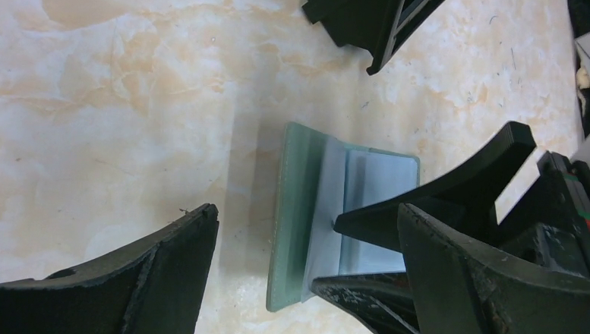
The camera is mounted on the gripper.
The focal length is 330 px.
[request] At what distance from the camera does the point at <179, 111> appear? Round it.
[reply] 19 cm
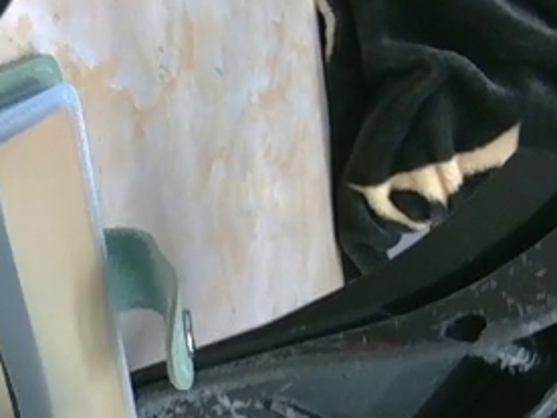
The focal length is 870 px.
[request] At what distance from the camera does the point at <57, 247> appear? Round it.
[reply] 16 cm
